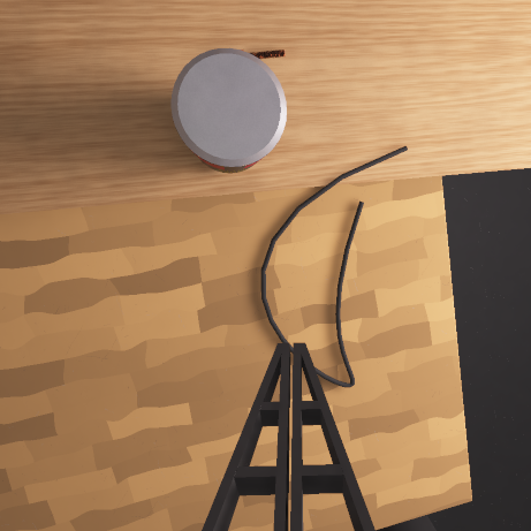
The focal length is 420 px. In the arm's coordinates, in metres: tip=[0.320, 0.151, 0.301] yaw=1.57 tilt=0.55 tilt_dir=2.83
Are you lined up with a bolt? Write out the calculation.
Bolt: pixel (268, 54)
Spot straight below the gripper: (248, 241)
Error right in the image ≈ 0.025 m
Error up in the image ≈ 0.155 m
Image right, in the arm's axes = (cos(yaw), sin(yaw)) = (cos(1.57), sin(1.57)) = (0.001, 1.000)
Image up, in the arm's axes = (-sin(yaw), cos(yaw)) = (-1.000, 0.001)
Move = error right × image right + error up × image up = 0.025 × (0.001, 1.000) + 0.155 × (-1.000, 0.001) = (-0.155, 0.025) m
Goal = tip + move = (0.320, 0.151) + (-0.155, 0.025) = (0.165, 0.176) m
Distance to move = √((-0.155)² + 0.025²) = 0.157 m
Lined up (within 0.02 m)? 0.157 ≥ 0.02, so no
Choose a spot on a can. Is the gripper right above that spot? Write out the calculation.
Can: pixel (228, 108)
Spot straight below the gripper: (248, 241)
Error right in the image ≈ -0.012 m
Error up in the image ≈ 0.093 m
Image right, in the arm's axes = (cos(yaw), sin(yaw)) = (cos(1.57), sin(1.57)) = (0.001, 1.000)
Image up, in the arm's axes = (-sin(yaw), cos(yaw)) = (-1.000, 0.001)
Move = error right × image right + error up × image up = -0.012 × (0.001, 1.000) + 0.093 × (-1.000, 0.001) = (-0.093, -0.012) m
Goal = tip + move = (0.320, 0.151) + (-0.093, -0.012) = (0.227, 0.139) m
Distance to move = √((-0.093)² + (-0.012)²) = 0.094 m
Lined up (within 0.02 m)? 0.094 ≥ 0.02, so no
